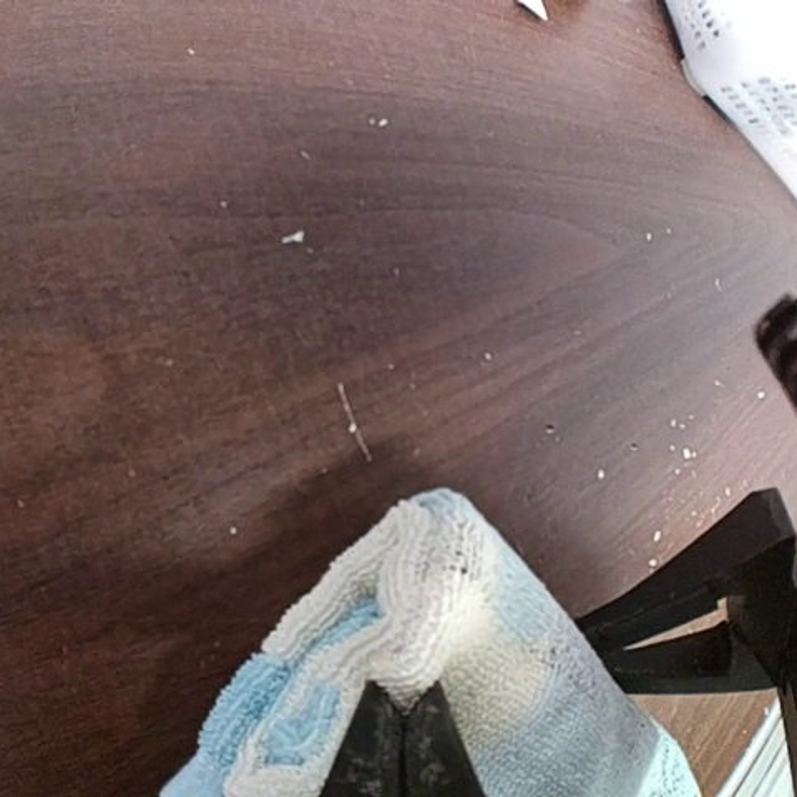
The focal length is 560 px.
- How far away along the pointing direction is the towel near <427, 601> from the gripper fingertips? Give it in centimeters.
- Around 0.6 centimeters
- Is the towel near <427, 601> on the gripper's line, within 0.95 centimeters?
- No
